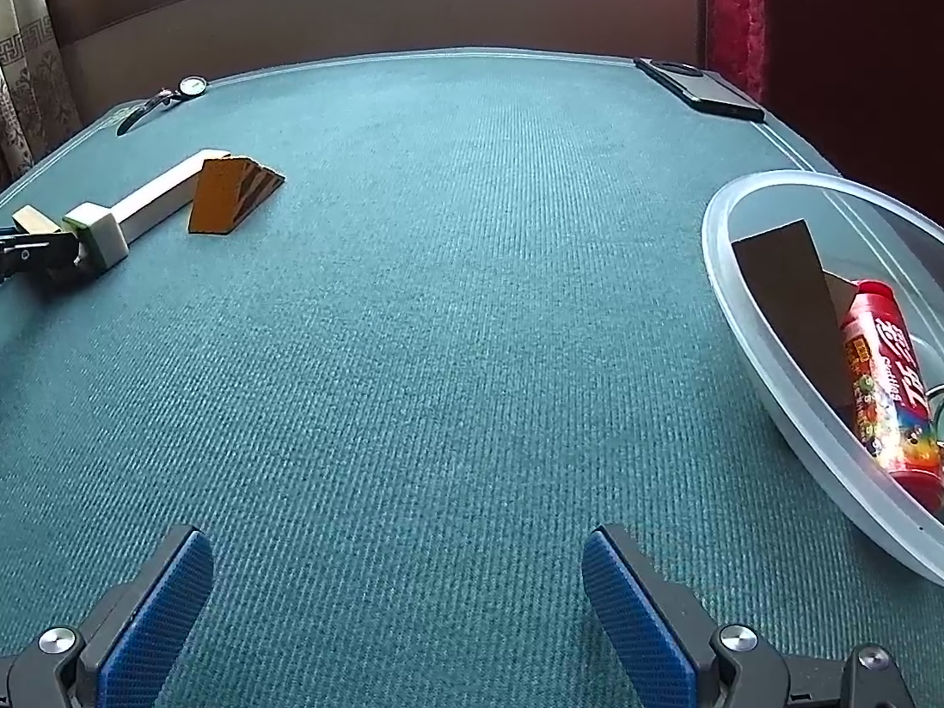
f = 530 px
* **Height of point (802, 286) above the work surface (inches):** 1.7
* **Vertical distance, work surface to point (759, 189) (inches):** 1.3
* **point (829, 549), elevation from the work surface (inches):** 0.0
